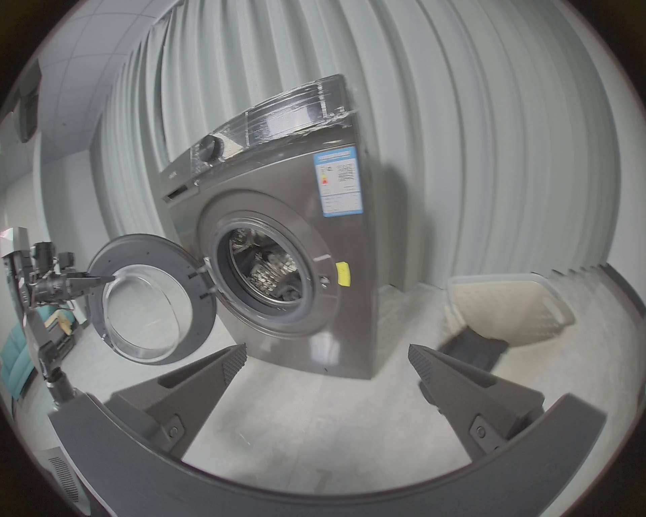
Does the spot at pixel 194,345 or the machine located at 283,188 sit farther from the camera?
=> spot at pixel 194,345
What's the difference between how far the spot at pixel 457,208 is and how far the spot at pixel 175,181 is from the camera? (in inches)
=> 12.4
The dark garment located at 474,349 — depth? (in inches)
=> 10.1
what is distance between the dark garment located at 474,349 and the machine located at 283,188
(in inches)
=> 19.5
Check the photo: how much farther is the spot at pixel 384,282 than the spot at pixel 249,403? (in inches)
=> 19.4
quick q: the spot at pixel 178,267 under 40 in from the cam?
=> Yep
